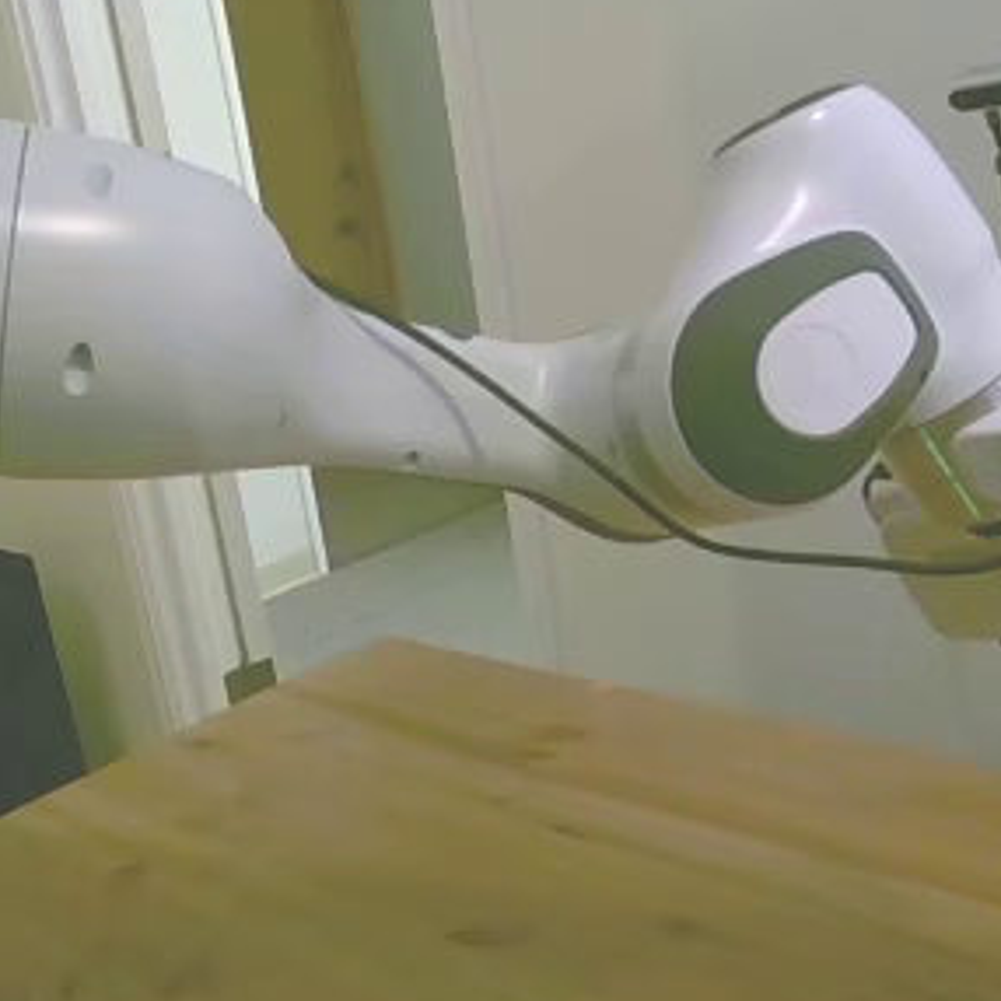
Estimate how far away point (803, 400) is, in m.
0.48
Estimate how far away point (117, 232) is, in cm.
39.0
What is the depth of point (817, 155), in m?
0.51
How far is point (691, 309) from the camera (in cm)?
48.3
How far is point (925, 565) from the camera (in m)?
0.64
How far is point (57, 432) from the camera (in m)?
0.40
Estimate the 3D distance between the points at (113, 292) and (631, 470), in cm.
21.0
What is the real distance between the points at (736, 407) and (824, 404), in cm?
3.2
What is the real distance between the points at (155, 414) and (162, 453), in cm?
1.9
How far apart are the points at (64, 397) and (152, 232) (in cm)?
5.3
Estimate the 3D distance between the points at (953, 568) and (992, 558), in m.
0.03
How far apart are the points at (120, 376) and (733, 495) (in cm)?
21.1
